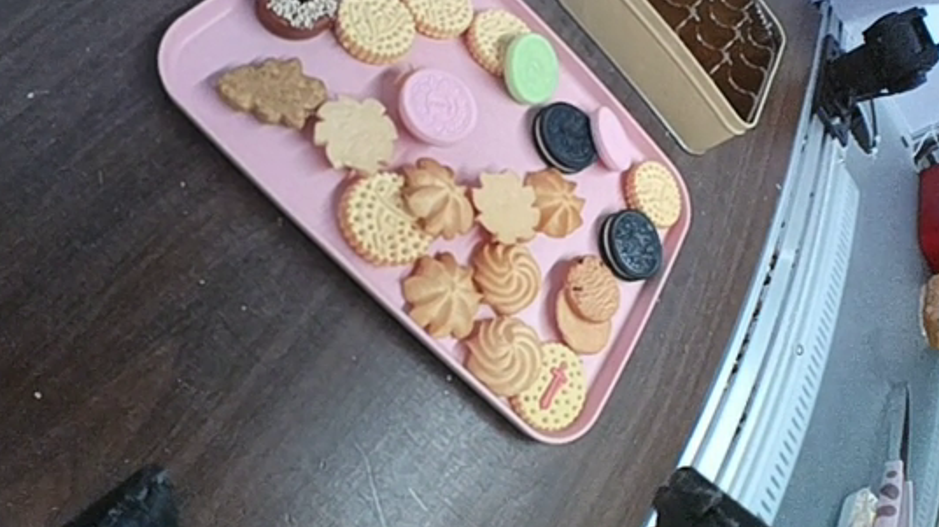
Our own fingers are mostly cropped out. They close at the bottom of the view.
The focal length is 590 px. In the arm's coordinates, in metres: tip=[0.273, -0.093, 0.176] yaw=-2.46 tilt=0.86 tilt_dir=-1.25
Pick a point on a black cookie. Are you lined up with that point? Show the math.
Black cookie: pixel (563, 128)
Spot straight below the gripper: (269, 449)
Offset right in the picture ≈ 0.162 m
Offset up in the picture ≈ 0.187 m
Picture right, in the arm's axes = (cos(yaw), sin(yaw)) = (cos(-2.46), sin(-2.46)) = (-0.777, -0.630)
Picture up, in the arm's axes = (-sin(yaw), cos(yaw)) = (0.630, -0.777)
Move = offset right × picture right + offset up × picture up = 0.162 × (-0.777, -0.630) + 0.187 × (0.630, -0.777) = (-0.008, -0.247) m
Target = tip + move = (0.273, -0.093) + (-0.008, -0.247) = (0.265, -0.340) m
Length of the move = √((-0.008)² + (-0.247)²) = 0.247 m
Lined up (within 0.02 m)? 0.247 ≥ 0.02, so no
